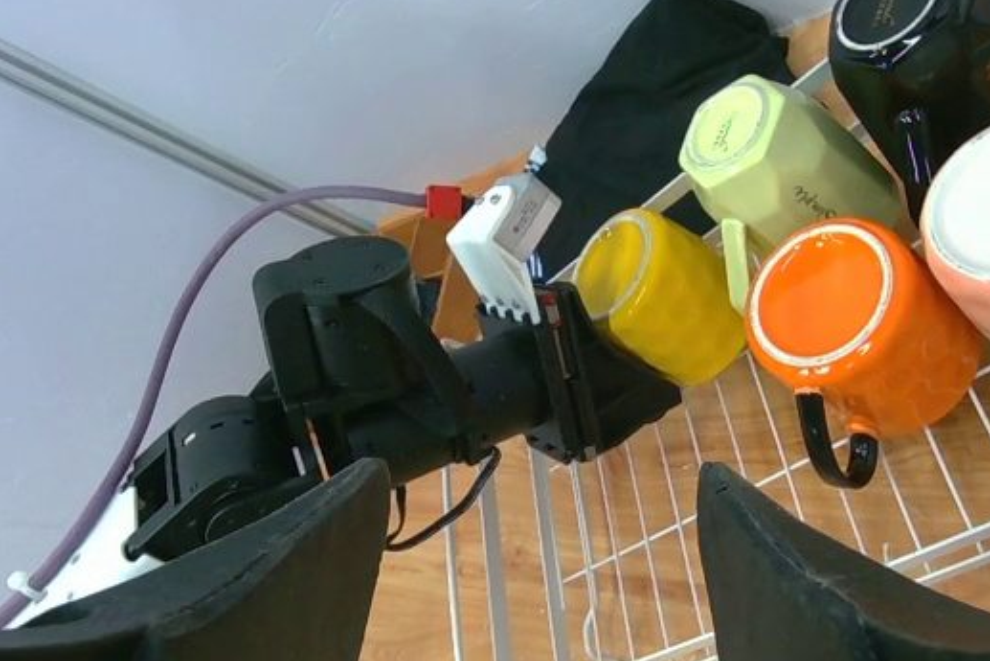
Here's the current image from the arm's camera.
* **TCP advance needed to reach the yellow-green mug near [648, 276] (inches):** 8.8
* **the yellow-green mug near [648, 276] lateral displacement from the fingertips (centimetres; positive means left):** -4.7
